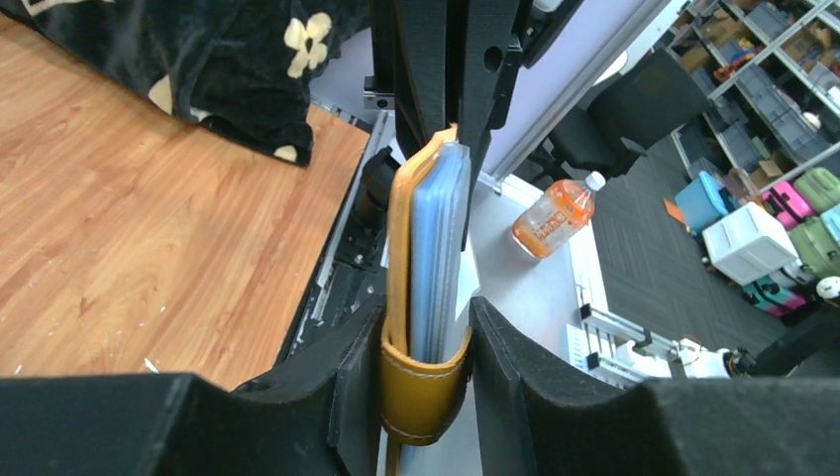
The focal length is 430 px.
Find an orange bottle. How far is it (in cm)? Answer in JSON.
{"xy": [558, 215], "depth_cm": 79.3}
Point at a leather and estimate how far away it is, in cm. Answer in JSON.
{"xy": [424, 387], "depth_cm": 11.5}
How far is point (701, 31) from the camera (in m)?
5.035
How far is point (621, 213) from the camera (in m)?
3.170
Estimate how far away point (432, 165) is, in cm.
11.8
